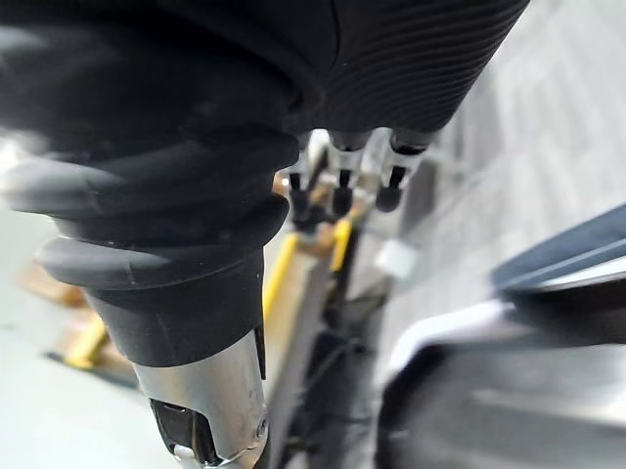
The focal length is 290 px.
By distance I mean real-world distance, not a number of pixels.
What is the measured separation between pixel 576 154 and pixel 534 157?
118 mm

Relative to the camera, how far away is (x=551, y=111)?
0.872 m

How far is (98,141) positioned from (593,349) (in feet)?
0.786

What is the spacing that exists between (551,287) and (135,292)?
0.190m

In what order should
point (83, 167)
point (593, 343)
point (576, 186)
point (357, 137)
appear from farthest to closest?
point (576, 186) > point (593, 343) > point (357, 137) > point (83, 167)

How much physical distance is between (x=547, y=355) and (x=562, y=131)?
36.79 inches

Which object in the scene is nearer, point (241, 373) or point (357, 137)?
point (241, 373)

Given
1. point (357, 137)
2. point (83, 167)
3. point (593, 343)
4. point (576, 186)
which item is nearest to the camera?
point (83, 167)

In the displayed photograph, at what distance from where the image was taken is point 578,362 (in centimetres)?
16.9

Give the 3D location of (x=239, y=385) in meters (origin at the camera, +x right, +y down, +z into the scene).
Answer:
(-0.020, 0.042, 0.088)

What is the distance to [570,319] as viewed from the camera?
0.182 meters

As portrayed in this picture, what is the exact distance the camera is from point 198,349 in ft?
0.246

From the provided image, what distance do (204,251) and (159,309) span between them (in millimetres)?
20

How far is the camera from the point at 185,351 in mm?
74

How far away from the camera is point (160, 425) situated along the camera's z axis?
91mm

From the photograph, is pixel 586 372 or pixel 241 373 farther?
pixel 586 372

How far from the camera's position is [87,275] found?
56 millimetres

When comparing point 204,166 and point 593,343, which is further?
point 593,343

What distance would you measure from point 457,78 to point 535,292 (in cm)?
14.3

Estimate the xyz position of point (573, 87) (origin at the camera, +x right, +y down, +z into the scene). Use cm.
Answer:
(77.7, -45.9, 83.0)

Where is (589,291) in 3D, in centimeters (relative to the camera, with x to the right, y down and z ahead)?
(15.2, 2.4, 15.5)

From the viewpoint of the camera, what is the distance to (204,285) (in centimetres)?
6.8

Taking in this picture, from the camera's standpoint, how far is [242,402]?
0.092m
